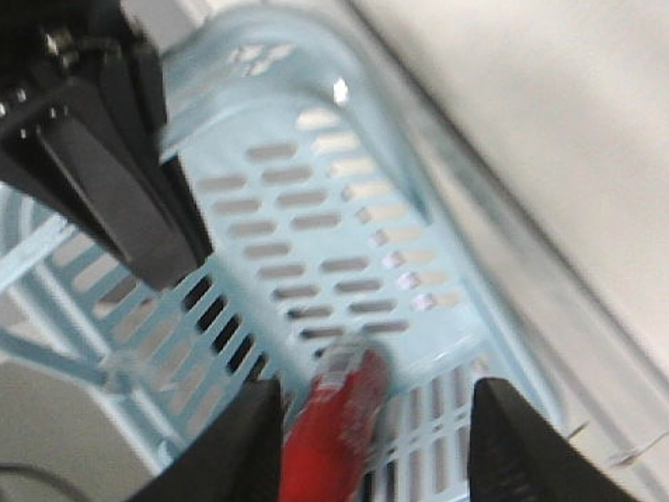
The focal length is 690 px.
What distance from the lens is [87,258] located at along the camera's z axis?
319mm

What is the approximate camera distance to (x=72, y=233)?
0.815 feet

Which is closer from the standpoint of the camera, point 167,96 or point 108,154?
point 108,154

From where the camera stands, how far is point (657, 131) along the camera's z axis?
14.78 inches

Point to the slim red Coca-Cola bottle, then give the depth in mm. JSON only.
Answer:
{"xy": [335, 435], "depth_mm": 397}

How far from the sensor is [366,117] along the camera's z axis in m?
0.262

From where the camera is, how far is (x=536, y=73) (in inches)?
15.39

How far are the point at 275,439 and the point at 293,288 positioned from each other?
34.5 centimetres

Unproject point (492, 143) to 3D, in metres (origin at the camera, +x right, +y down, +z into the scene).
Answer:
(0.089, -0.061, 0.389)

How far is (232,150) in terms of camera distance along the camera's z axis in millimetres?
423

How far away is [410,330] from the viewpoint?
451mm

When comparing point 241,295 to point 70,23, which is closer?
point 70,23

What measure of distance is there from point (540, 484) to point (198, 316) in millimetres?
347

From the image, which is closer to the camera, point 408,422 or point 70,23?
point 70,23

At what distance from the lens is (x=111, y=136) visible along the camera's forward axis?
8.75 inches

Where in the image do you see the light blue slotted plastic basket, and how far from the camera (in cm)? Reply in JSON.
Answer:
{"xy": [349, 209], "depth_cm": 45.0}

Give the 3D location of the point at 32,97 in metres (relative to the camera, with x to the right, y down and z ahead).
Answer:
(-0.091, -0.047, 0.218)

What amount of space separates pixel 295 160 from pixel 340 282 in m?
0.083

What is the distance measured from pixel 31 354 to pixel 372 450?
201mm
